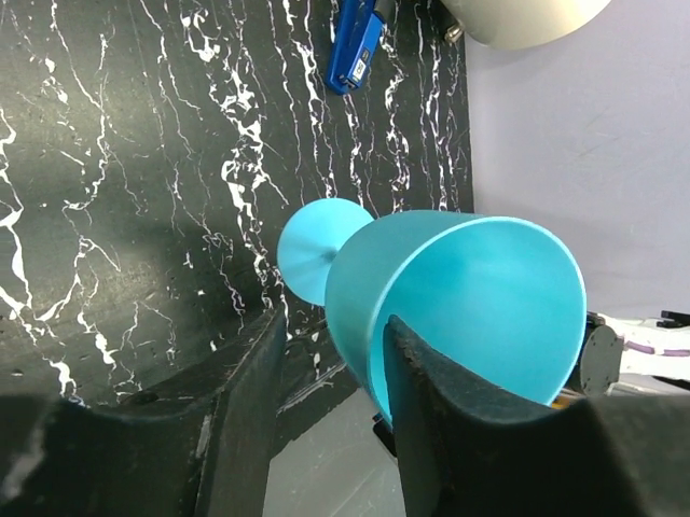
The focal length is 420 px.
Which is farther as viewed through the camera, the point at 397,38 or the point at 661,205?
the point at 661,205

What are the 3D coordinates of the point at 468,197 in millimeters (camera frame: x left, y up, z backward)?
(-251, 122, -808)

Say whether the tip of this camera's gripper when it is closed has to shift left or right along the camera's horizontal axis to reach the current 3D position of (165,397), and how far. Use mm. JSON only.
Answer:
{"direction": "left", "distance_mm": 27}

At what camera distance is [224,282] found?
16.94 inches

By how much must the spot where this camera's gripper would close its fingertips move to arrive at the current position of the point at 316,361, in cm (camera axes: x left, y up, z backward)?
(2.5, -10.9, -39.3)

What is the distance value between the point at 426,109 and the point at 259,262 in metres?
0.39

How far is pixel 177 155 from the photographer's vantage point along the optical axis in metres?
0.38

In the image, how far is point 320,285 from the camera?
0.917ft

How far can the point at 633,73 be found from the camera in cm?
63.7

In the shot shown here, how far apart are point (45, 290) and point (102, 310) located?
0.148 ft

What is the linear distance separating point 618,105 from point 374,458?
0.66 metres

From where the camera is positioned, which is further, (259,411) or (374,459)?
(374,459)

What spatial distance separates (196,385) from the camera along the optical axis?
79 mm

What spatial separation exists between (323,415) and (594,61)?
68.2cm

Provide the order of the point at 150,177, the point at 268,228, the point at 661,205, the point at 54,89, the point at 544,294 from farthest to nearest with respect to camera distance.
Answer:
the point at 661,205 → the point at 268,228 → the point at 150,177 → the point at 54,89 → the point at 544,294

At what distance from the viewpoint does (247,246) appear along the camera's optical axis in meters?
0.45

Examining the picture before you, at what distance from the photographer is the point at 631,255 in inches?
28.33

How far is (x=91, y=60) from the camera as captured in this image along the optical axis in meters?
0.32

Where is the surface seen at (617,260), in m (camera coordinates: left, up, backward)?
(-0.493, 0.002, -0.736)

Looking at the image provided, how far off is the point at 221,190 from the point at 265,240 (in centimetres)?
7.6

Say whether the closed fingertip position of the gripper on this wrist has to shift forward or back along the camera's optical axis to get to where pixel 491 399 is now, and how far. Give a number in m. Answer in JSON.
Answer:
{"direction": "back", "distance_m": 0.077}

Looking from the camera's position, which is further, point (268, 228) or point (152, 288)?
point (268, 228)

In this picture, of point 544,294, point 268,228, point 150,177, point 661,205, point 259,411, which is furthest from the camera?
point 661,205

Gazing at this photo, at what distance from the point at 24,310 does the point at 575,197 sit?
2.634 ft

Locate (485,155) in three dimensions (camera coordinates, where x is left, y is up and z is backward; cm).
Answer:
(-29.0, 20.7, -82.3)

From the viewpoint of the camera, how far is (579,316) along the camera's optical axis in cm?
15.1

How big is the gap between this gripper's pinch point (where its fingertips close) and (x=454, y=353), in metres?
0.07
